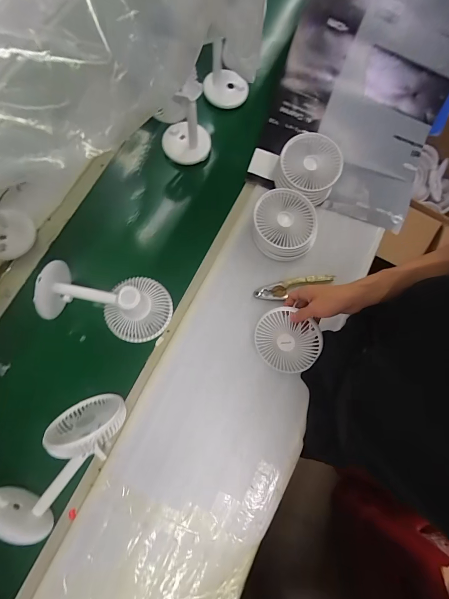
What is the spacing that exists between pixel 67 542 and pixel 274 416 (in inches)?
16.91

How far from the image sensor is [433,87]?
29.14 inches

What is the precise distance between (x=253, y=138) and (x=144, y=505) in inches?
33.15

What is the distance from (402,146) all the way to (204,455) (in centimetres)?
85.2

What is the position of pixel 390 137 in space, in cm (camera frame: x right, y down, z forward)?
(40.5, -38.6, 75.8)

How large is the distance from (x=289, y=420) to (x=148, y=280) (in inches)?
15.98

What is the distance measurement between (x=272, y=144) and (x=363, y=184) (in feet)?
0.804

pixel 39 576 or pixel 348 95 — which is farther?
pixel 348 95

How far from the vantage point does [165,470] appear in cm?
56.8

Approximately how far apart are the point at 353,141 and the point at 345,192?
119 mm

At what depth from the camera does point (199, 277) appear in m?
0.674

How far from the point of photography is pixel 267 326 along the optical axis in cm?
58.6

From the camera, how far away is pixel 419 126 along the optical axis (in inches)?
30.00

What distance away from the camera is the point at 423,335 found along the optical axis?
456mm

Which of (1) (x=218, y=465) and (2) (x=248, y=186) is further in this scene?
(2) (x=248, y=186)

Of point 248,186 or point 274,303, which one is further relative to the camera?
point 248,186

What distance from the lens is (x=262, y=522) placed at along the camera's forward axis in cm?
53.9

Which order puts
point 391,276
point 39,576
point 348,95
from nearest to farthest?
point 391,276 < point 39,576 < point 348,95

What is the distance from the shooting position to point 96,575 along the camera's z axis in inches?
19.98

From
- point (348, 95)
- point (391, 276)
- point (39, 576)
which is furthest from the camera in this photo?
point (348, 95)

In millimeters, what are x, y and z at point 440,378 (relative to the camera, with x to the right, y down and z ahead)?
(320, 118, 433)

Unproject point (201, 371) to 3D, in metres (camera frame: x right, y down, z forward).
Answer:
(-0.047, 0.158, 0.648)

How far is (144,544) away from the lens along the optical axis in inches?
20.46
